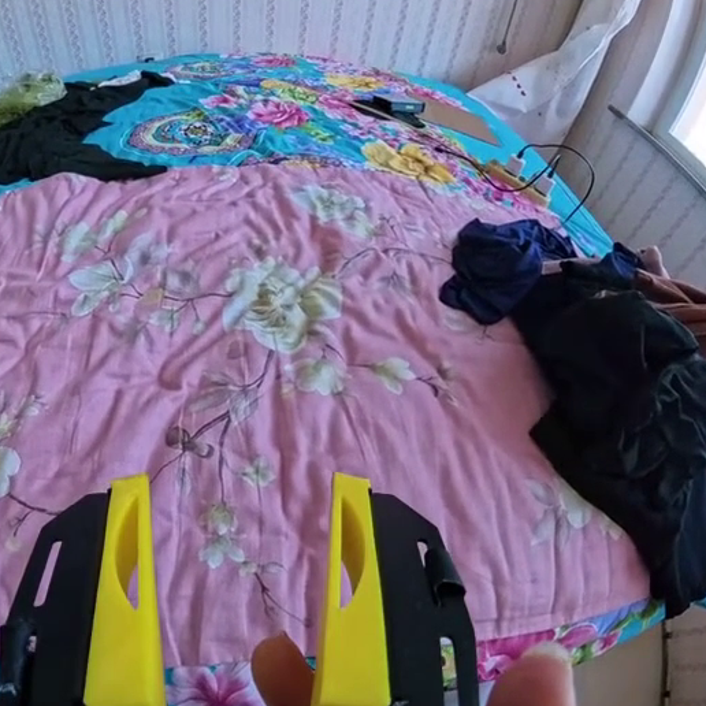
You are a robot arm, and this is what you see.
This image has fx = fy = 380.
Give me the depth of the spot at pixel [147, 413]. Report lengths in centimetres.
Roughly 44.9 centimetres from the viewpoint.
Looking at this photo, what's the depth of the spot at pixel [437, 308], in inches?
Roughly 28.3 inches from the viewpoint.
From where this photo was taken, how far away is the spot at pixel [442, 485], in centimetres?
It's 50.3 centimetres away.
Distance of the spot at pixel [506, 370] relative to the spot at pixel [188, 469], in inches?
That's roughly 21.6 inches.
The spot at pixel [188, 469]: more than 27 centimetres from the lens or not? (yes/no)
Yes
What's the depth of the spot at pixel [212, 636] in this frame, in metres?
Looks like 0.312 metres.
